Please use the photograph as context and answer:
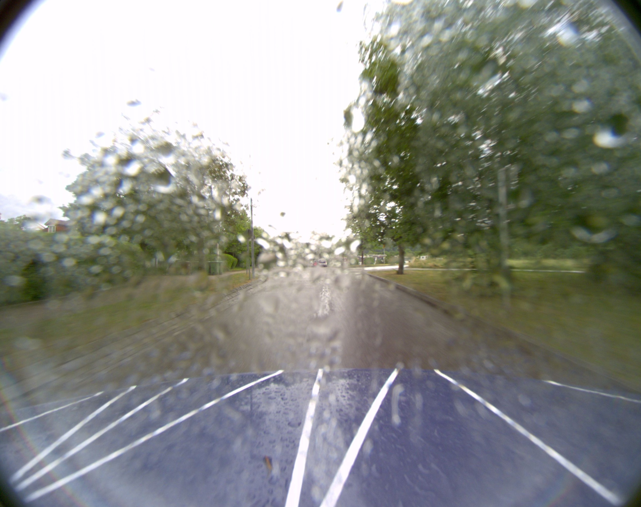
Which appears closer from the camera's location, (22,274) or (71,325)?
(71,325)

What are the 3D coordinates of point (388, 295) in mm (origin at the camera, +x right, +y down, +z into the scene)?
(2595, 1515, 8734)

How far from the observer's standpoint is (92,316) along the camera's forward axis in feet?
17.6

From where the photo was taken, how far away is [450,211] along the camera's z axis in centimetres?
617

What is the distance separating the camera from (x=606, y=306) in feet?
19.6

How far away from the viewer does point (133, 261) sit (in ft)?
37.3

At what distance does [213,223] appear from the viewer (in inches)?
360

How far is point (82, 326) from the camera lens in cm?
461

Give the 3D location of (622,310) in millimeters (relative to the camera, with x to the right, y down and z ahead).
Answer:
(7343, 1316, 5495)

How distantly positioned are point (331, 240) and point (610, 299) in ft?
144

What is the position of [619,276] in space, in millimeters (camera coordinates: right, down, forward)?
(9626, 674, 7275)

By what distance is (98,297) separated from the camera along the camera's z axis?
8569 mm

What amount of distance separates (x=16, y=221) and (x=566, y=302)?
57.0 meters

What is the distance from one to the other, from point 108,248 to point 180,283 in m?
3.54

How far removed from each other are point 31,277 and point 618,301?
702 inches

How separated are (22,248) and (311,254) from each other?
5906 centimetres

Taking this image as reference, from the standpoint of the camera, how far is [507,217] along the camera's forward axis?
15.8 feet

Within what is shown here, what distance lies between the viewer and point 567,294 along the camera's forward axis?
7627 millimetres

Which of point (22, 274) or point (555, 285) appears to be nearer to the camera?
point (22, 274)

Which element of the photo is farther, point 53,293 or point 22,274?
point 53,293

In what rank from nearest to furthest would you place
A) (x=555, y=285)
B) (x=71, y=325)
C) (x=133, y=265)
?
(x=71, y=325) < (x=555, y=285) < (x=133, y=265)

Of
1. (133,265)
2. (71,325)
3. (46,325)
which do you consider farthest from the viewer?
(133,265)

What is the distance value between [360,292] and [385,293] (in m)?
1.00
